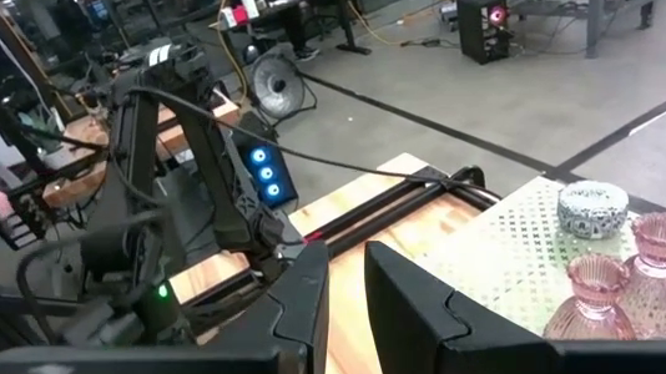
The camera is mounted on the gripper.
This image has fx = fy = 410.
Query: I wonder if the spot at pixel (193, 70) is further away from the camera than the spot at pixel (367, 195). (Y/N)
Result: N
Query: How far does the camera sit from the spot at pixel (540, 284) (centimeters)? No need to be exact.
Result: 41
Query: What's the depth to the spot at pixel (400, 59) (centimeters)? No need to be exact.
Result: 409
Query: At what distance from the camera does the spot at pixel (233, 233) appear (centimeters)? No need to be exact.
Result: 62
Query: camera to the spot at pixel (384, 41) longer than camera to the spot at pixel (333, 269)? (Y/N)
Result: Y
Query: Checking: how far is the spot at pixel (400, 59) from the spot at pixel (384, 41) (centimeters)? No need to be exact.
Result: 79
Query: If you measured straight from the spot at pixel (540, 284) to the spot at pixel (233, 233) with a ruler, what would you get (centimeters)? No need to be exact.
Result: 41
